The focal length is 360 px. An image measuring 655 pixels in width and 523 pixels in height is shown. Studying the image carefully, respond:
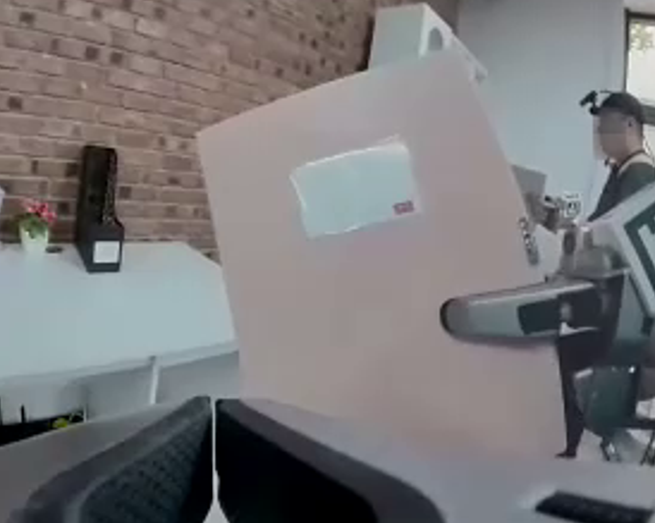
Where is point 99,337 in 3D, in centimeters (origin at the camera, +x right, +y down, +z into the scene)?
(-40.2, 15.1, 56.0)

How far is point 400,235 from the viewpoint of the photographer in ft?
0.909

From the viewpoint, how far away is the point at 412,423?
269mm

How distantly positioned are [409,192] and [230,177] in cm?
14.6

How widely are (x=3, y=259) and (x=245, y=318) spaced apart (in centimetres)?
81.3

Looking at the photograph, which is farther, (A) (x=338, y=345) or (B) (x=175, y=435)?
(A) (x=338, y=345)

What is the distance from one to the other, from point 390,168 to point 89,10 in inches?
39.77

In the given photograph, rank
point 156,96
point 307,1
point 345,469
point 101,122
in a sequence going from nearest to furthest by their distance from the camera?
point 345,469 → point 101,122 → point 156,96 → point 307,1

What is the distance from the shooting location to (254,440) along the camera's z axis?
8.7 centimetres

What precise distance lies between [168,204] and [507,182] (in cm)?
109.5

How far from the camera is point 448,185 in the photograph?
0.272 meters

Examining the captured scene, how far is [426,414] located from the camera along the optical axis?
0.268m

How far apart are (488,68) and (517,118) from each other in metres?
0.391

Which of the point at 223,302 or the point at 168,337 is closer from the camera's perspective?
the point at 168,337

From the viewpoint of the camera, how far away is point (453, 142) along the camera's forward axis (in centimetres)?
27.1

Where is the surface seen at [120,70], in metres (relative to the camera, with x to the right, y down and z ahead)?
(-0.573, -0.567, 0.841)

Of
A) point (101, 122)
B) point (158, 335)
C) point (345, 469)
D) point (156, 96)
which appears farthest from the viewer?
point (156, 96)

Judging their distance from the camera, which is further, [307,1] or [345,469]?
[307,1]

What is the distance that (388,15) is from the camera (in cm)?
155.1

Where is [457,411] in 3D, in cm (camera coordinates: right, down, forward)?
(9.7, 10.7, 26.4)

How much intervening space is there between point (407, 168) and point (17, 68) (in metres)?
0.992

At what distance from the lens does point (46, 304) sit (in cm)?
57.9

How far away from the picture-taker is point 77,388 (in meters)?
0.988
